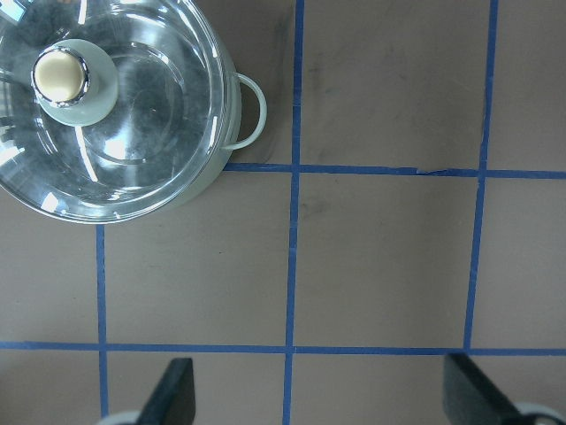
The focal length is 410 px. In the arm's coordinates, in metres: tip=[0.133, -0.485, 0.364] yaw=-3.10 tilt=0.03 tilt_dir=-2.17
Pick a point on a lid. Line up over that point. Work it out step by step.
Lid: at (112, 86)
Going straight down, the gripper lands at: (290, 238)
Gap right in the picture ≈ -0.149 m
Gap up in the picture ≈ 0.152 m
Picture right, in the arm's axes = (cos(yaw), sin(yaw)) = (cos(-3.10), sin(-3.10)) = (-0.999, -0.042)
Picture up, in the arm's axes = (-sin(yaw), cos(yaw)) = (0.042, -0.999)
Move = gap right × picture right + gap up × picture up = -0.149 × (-0.999, -0.042) + 0.152 × (0.042, -0.999) = (0.155, -0.146) m
Goal = tip + move = (0.133, -0.485) + (0.155, -0.146) = (0.288, -0.631) m
Distance to move = √(0.155² + (-0.146)²) = 0.213 m
Lined up before moving (within 0.02 m)? 0.213 ≥ 0.02, so no
